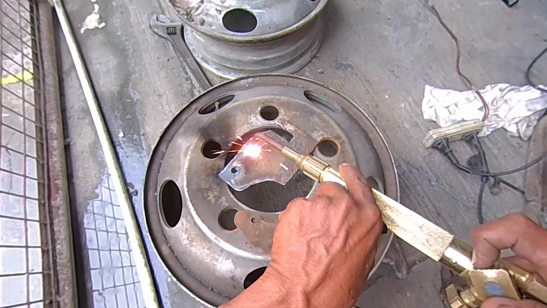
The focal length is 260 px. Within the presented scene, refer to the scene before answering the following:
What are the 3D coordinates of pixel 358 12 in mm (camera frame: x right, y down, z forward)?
(281, -469, 845)

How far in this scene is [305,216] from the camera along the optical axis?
0.675ft

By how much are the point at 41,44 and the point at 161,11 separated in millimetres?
363

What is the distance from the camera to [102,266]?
67.0cm

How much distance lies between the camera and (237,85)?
532 millimetres

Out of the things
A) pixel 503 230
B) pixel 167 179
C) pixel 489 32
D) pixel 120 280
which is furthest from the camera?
pixel 489 32

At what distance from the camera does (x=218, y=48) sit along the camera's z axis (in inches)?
27.08

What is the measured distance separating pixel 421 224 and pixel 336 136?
0.230 m

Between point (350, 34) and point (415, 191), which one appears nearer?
point (415, 191)

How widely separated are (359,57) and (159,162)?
634 mm

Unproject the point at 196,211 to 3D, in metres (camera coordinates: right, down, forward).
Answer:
(-0.118, 0.088, 0.388)

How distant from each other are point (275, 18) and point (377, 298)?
0.654 meters

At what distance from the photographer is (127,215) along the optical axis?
582 mm

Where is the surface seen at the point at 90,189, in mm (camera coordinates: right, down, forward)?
(-451, 88, 630)

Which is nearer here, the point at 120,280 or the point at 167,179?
the point at 167,179

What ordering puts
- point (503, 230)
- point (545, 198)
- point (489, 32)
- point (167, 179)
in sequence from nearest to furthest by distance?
1. point (503, 230)
2. point (167, 179)
3. point (545, 198)
4. point (489, 32)

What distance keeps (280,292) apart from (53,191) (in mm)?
649

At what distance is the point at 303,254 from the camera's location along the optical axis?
0.623 feet

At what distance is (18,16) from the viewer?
72.4 cm

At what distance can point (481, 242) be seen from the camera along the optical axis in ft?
0.589

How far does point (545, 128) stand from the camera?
0.626 metres

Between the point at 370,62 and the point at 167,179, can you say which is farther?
the point at 370,62
